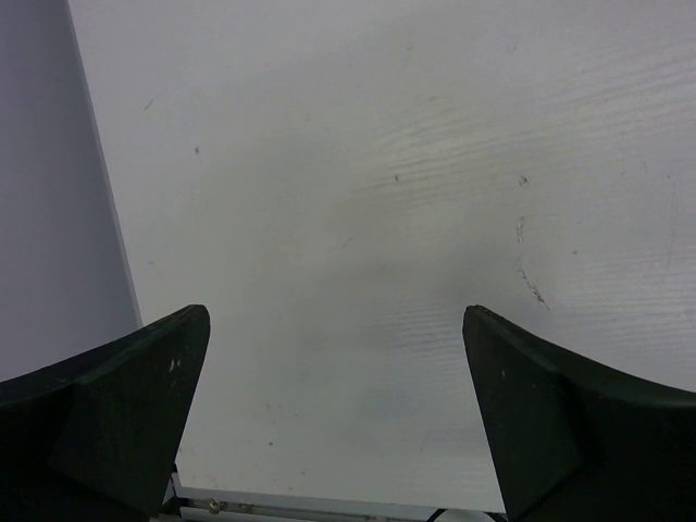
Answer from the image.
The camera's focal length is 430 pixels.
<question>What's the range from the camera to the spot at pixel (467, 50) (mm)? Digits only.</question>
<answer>198</answer>
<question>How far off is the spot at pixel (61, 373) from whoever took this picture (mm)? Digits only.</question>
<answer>84</answer>
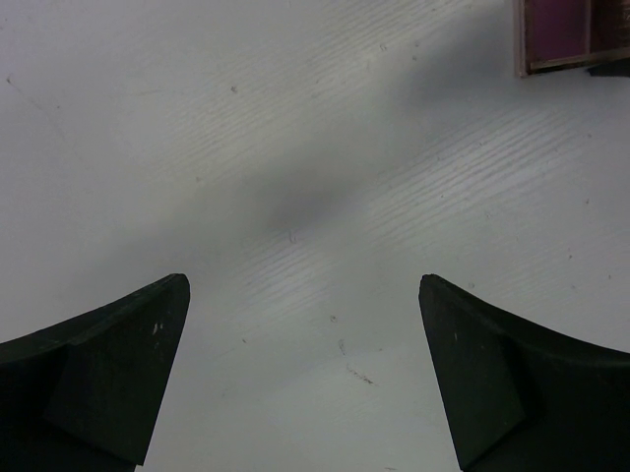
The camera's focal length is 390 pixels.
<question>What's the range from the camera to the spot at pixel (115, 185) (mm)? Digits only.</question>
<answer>228</answer>
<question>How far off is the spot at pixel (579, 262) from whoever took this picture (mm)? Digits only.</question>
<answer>245</answer>
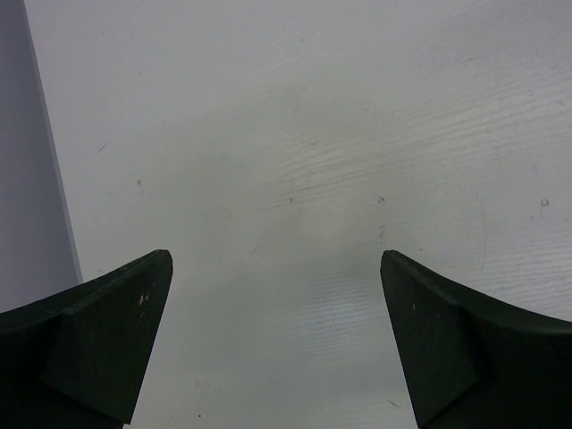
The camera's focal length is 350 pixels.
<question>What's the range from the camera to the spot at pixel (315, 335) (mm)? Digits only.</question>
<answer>244</answer>
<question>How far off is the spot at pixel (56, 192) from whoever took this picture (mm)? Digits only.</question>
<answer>338</answer>
